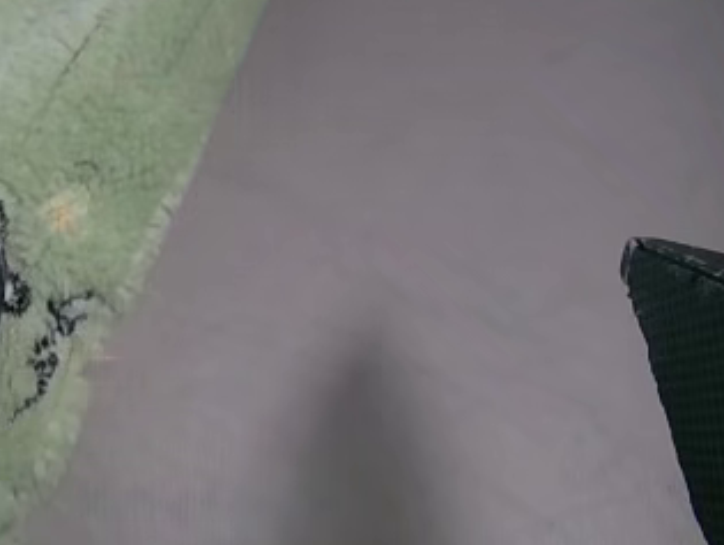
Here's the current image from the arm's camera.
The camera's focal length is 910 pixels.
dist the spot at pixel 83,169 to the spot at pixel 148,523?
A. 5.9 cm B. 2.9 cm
A
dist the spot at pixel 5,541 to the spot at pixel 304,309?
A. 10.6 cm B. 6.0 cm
B
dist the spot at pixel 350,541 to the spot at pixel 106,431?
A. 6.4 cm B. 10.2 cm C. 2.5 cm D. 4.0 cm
D
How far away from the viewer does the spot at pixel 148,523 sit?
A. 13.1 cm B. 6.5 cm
A
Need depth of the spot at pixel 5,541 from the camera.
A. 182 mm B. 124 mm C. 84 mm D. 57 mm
B
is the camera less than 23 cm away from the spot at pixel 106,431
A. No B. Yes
B
